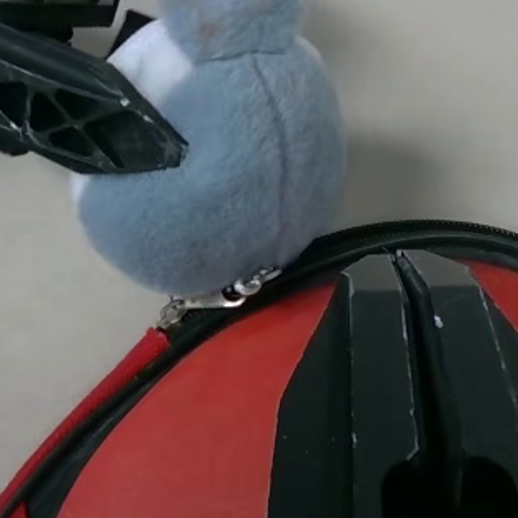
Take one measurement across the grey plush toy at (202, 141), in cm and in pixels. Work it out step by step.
Real size ≈ 7.0 cm
Opposite edges: (159, 17), (249, 276)
Apparent size = √((249 − 159)² + (276 − 17)²) = 274 px
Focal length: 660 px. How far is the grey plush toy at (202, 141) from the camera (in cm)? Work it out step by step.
Depth = focal length × real size ÷ apparent size = 660 × 7.0 ÷ 274 = 16.9 cm
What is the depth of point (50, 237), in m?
0.23
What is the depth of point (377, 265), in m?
0.09
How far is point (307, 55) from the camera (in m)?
0.17
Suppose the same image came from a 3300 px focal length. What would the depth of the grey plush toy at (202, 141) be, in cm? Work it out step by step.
Depth = focal length × real size ÷ apparent size = 3300 × 7.0 ÷ 274 = 84.3 cm
